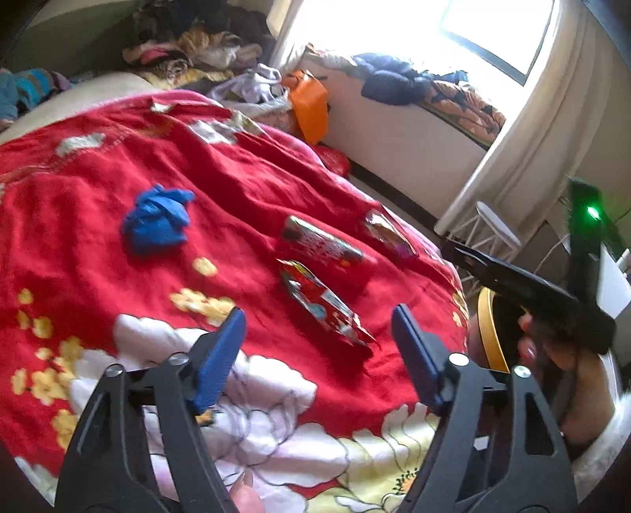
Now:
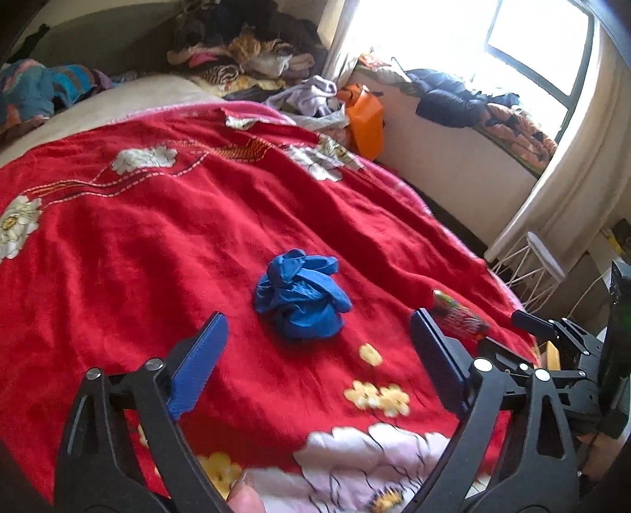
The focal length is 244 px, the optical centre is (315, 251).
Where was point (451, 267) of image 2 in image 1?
[333, 206]
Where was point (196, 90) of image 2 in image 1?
[142, 85]
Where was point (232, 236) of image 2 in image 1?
[122, 186]
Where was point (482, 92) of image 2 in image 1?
[429, 71]
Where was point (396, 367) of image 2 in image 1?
[233, 282]
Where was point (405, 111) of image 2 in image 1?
[350, 93]
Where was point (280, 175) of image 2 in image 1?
[178, 142]
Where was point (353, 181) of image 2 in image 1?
[247, 142]
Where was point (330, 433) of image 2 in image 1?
[139, 318]
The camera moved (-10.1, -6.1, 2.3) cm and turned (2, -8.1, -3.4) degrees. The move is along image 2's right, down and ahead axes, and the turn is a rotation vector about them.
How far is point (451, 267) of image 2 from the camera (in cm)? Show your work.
Same point in image 1: (333, 206)
Lens distortion: too large to triangulate
Depth by eye ≈ 26.5 cm
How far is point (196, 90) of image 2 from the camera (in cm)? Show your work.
Same point in image 1: (142, 85)
Lens distortion: too large to triangulate
Depth by eye ≈ 67.7 cm
